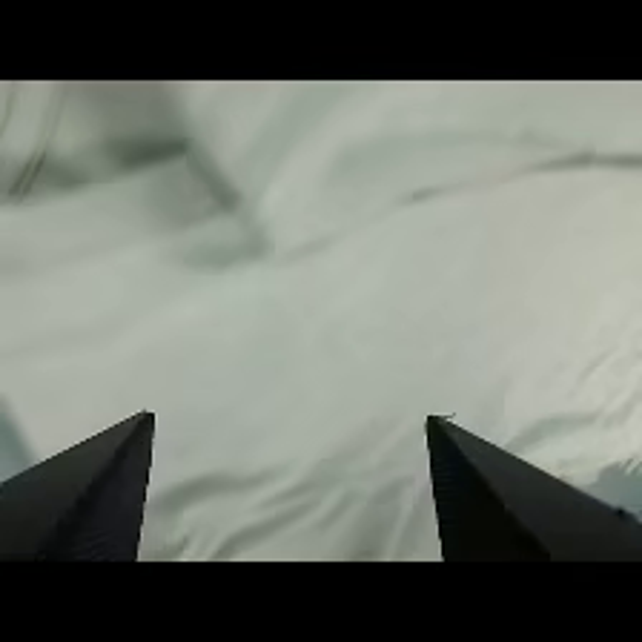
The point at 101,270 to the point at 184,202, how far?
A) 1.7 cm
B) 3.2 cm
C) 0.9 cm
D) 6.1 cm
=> B
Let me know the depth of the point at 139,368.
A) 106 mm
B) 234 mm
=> B
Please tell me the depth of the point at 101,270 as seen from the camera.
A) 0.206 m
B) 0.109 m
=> A
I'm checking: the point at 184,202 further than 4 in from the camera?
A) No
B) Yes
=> B
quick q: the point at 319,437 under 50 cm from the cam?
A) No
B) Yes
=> B
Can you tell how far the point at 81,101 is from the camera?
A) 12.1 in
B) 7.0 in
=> B
